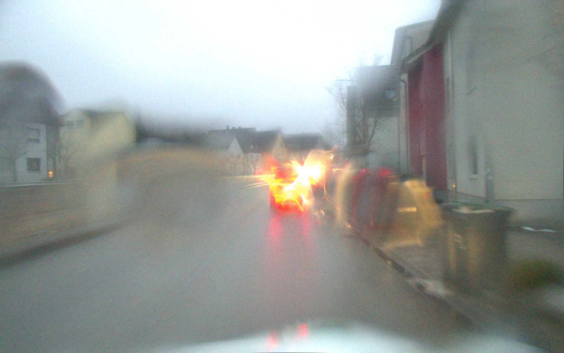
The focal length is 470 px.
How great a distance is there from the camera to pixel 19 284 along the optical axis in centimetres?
640

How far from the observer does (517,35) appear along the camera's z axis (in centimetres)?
480

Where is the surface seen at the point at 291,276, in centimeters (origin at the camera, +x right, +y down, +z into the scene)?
(8, 149, 719)

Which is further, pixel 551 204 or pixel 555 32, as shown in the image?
pixel 551 204

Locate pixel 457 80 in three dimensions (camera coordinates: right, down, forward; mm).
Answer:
(6653, -3473, 18500)

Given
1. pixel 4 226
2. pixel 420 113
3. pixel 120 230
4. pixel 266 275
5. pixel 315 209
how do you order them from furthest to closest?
pixel 420 113
pixel 315 209
pixel 120 230
pixel 4 226
pixel 266 275

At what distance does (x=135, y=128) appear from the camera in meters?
65.2

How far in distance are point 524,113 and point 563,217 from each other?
9.26ft

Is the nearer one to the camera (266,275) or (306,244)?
(266,275)

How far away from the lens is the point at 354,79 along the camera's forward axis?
17.0m

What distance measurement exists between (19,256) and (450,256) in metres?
6.87

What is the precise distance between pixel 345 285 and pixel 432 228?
6789mm

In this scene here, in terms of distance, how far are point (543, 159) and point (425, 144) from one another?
30.9 feet

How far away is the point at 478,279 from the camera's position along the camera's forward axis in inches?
231

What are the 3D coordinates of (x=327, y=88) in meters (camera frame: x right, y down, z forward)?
(1.54, -3.03, 17.80)

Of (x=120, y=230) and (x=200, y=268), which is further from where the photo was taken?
(x=120, y=230)

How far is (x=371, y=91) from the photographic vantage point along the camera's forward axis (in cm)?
1798

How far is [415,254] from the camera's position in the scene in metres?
9.02

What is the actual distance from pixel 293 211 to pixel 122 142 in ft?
159

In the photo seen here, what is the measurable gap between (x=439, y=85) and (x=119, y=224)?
15.1m

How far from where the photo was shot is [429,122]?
21.5 meters

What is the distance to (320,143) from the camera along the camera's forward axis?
43834mm

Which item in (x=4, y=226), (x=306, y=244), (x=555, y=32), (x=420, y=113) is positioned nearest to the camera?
(x=555, y=32)
